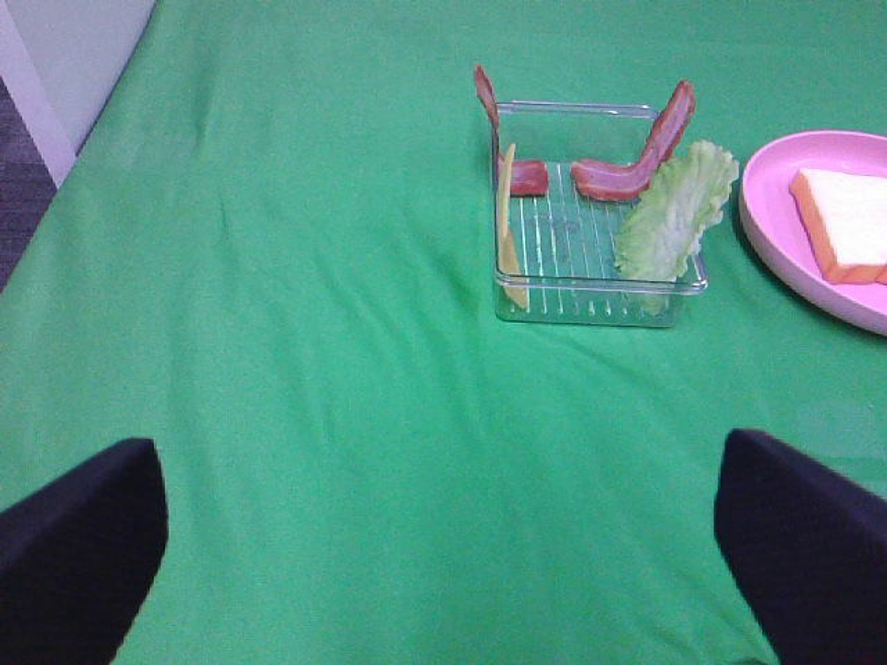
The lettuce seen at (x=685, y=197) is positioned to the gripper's right.
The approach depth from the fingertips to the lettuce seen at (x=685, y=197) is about 348 millimeters.
